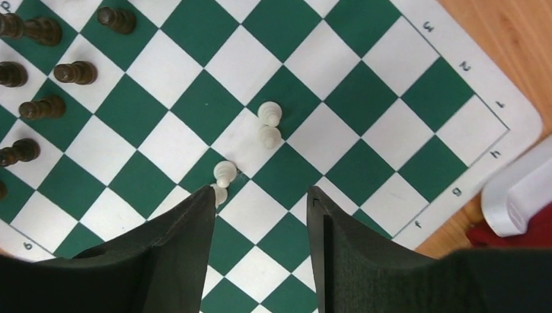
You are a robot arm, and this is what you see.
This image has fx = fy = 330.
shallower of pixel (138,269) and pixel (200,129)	Pixel (138,269).
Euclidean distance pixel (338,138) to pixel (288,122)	3.6 centimeters.
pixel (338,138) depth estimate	22.8 centimeters.
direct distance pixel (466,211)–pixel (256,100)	17.6 centimeters.
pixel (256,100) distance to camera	22.0 centimeters.
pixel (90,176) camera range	23.2 centimeters.
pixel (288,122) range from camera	22.4 centimeters.
